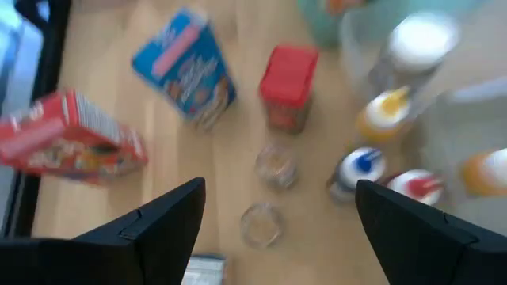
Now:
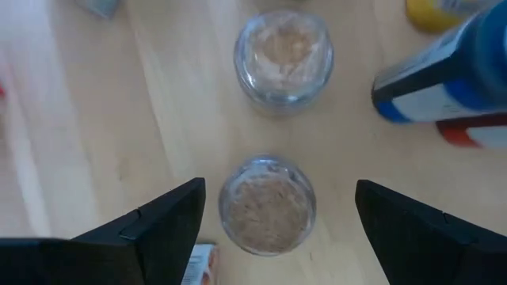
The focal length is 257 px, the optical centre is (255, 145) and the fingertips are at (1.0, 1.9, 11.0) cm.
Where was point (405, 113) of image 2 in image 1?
[335, 194]
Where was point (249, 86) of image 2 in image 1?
[260, 175]
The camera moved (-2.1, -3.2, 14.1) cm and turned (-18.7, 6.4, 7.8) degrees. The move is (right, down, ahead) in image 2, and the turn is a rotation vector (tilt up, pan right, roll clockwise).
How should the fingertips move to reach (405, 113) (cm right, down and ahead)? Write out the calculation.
Same point in image 1: (335, 194)
Lens distortion: small
With the camera's turn undone = (335, 194) rotated by (18.7, -6.4, -7.8) degrees = (304, 100)
Parallax in x = 304 − 405 = -101 px
Pixels from centre = 304 − 255 = 49 px
Depth = (focal length × move right − pixels from centre × move ahead) ÷ parallax = (257 × (-2.1) − 49 × 14.1) ÷ (-101) = (-539.7 − 690.9) ÷ (-101) = -1230.6 ÷ (-101) = 12.2 cm
Right of the camera = (x − centre x) × depth ÷ focal length = (405 − 255) × 12.2 ÷ 257 = 7.1 cm
Down from the camera = (y − centre y) × depth ÷ focal length = (113 − 145) × 12.2 ÷ 257 = -1.5 cm
Offset = (right, down, depth) − fingertips = (7.1, -1.5, 12.2) − (1.0, 1.9, 11.0) = (6.1, -3.4, 1.2) cm
Between the fingers? no
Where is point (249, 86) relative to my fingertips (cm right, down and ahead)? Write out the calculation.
Same point in image 1: (260, 175)
Lens distortion: small, but the point shifts too little to triangulate reliably
Estimated depth ≈ 10.2 cm
Right of the camera = (x − centre x) × depth ÷ focal length = (249 − 255) × 10.2 ÷ 257 = -0.2 cm
Down from the camera = (y − centre y) × depth ÷ focal length = (86 − 145) × 10.2 ÷ 257 = -2.3 cm
Offset = (right, down, depth) − fingertips = (-0.2, -2.3, 10.2) − (1.0, 1.9, 11.0) = (-1.2, -4.2, -0.8) cm
Between the fingers? no
